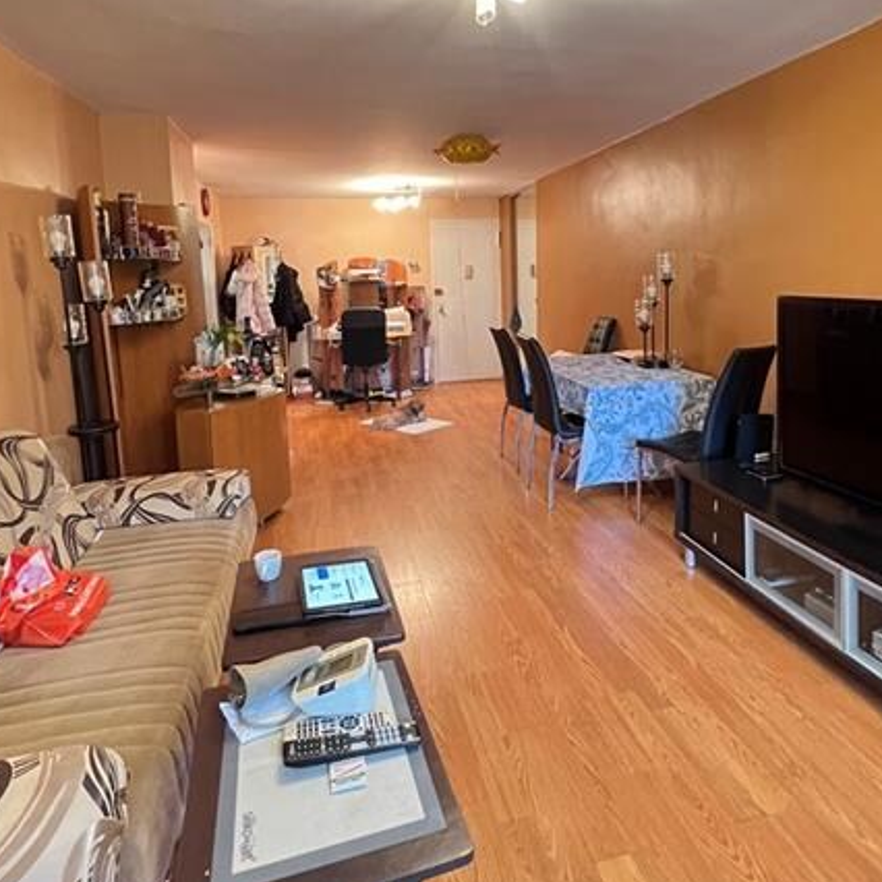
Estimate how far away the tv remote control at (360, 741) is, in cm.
116.1
